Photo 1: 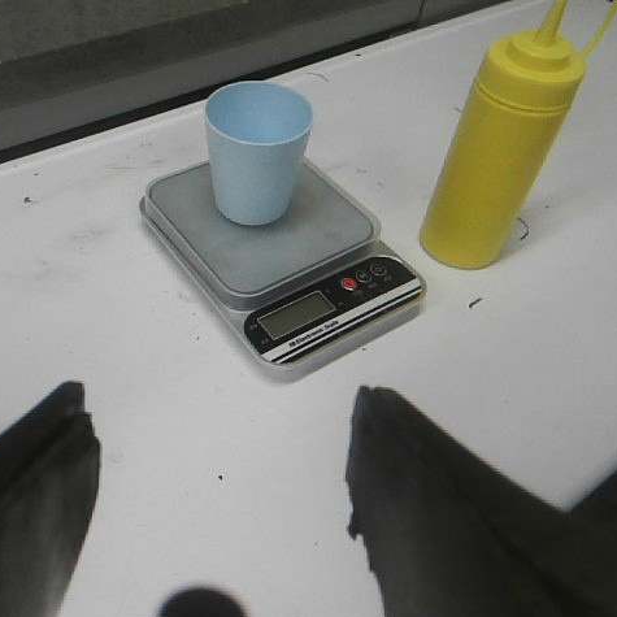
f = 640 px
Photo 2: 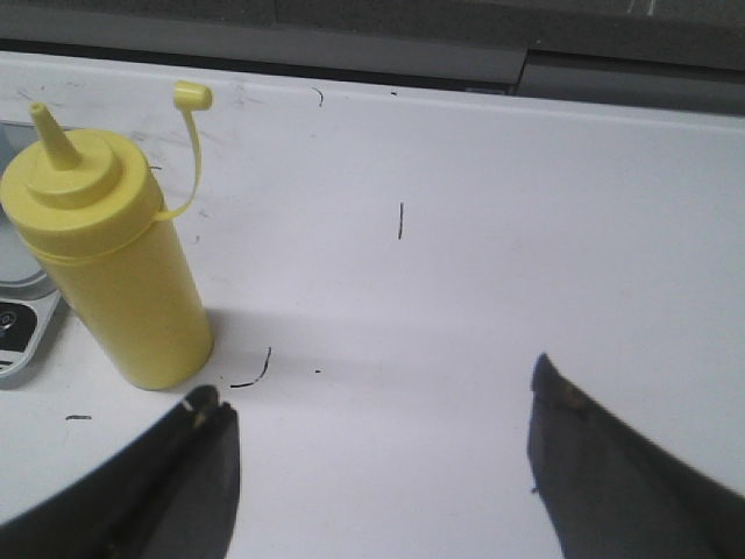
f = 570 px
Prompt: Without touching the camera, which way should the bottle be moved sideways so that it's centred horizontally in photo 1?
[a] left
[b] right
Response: a

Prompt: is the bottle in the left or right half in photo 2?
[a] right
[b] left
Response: b

